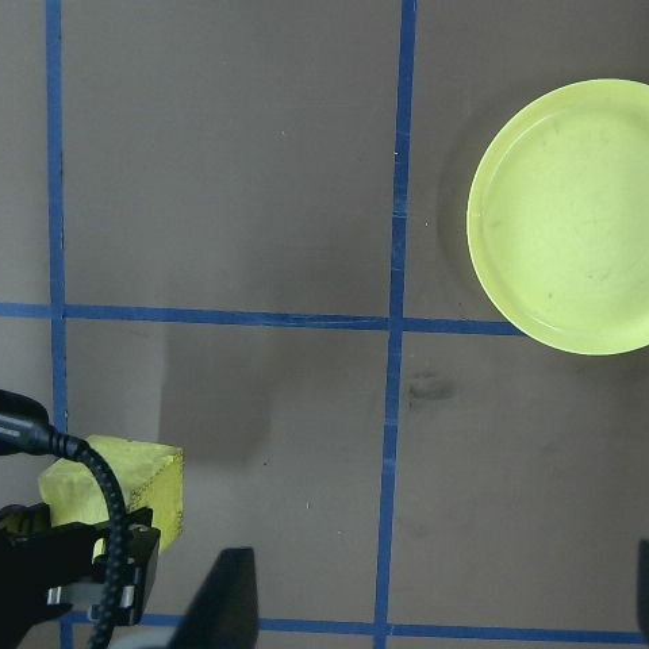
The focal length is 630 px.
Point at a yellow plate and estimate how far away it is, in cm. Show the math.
Location: (603, 202)
Edges: (602, 80), (602, 353)
Apparent size = 353 - 80 = 273 px
Actual size ~ 18.5 cm
Distance from the camera = focal length * actual size / apparent size = 630 * 18.5 / 273 = 42.7 cm
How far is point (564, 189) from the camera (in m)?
0.44
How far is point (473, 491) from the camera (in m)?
0.47
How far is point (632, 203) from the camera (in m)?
0.44
